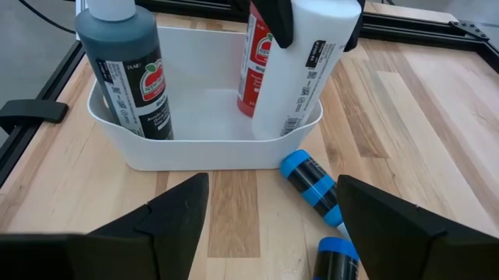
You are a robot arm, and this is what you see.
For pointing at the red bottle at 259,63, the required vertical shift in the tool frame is up.
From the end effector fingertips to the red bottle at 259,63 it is 17.8 cm.
